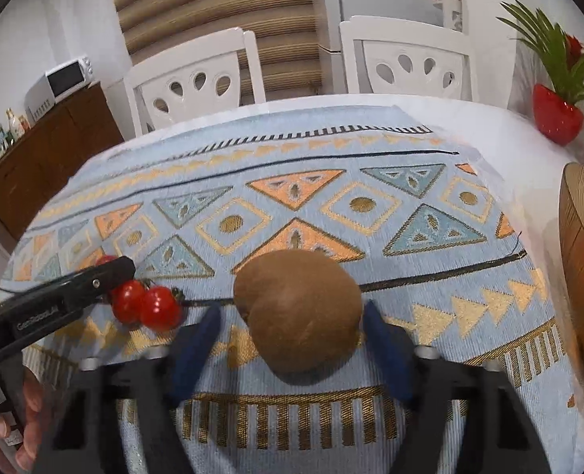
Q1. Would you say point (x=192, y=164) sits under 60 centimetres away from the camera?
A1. Yes.

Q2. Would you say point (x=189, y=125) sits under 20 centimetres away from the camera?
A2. No.

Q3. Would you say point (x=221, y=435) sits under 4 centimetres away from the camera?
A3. No.

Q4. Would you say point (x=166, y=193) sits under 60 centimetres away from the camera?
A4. Yes.

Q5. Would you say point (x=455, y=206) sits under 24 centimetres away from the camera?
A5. Yes.

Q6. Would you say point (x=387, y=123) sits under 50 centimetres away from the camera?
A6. Yes.

